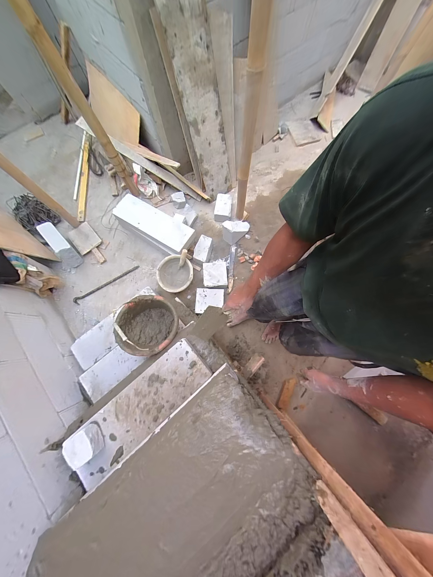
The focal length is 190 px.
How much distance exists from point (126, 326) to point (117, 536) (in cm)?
69.5

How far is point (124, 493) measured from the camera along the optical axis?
54.0 centimetres

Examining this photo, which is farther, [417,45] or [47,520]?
[47,520]

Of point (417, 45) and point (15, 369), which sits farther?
point (15, 369)

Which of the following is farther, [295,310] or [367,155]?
[295,310]

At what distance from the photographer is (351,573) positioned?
1.138 ft

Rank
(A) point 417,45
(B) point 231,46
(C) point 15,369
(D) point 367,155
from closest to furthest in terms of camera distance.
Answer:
(D) point 367,155 < (A) point 417,45 < (C) point 15,369 < (B) point 231,46

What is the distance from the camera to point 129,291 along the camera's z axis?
1.503 meters

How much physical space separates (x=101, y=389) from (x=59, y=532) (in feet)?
1.749

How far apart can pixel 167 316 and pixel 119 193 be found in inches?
59.31

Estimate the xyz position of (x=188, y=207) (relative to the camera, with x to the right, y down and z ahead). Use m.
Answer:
(-0.245, -0.696, 1.605)

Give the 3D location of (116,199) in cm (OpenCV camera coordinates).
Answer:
(-99.6, -88.6, 184.0)

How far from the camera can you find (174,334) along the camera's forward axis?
88.7cm

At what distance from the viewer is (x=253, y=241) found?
1.579m

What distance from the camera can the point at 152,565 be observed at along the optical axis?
1.634 ft

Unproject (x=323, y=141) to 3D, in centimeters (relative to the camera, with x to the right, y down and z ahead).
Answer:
(108.7, -148.7, 187.8)

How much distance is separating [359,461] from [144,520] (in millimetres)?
1482

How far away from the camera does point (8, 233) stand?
1400mm

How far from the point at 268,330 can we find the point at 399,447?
3.759ft

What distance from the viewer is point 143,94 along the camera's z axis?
1.409 m

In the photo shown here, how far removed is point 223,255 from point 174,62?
117.6 centimetres

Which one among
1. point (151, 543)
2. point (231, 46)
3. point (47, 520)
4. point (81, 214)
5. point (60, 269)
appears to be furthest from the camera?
point (81, 214)

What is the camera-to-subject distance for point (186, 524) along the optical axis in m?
0.521
